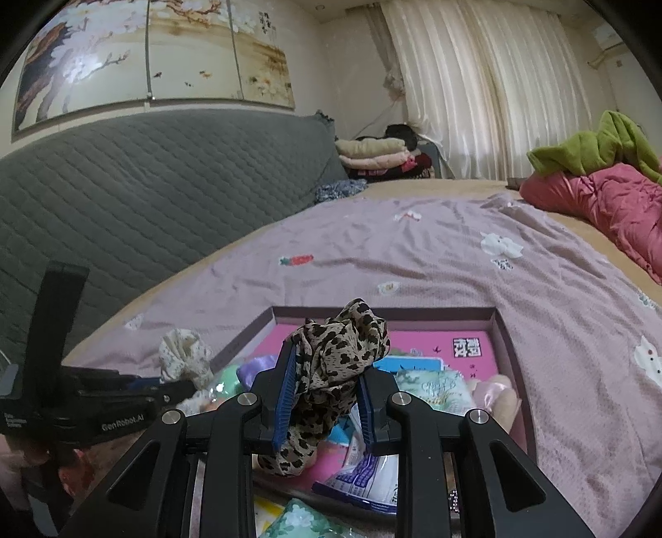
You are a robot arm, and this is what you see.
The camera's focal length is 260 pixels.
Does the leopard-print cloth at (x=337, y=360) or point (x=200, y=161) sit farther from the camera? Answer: point (x=200, y=161)
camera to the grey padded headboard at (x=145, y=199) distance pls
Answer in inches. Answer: 22.0in
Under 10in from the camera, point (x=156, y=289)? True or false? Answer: false
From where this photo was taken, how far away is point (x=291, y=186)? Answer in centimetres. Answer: 116.3cm
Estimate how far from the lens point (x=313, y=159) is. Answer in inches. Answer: 53.8in
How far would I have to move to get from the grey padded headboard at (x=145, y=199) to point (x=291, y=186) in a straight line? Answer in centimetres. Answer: 73.1cm
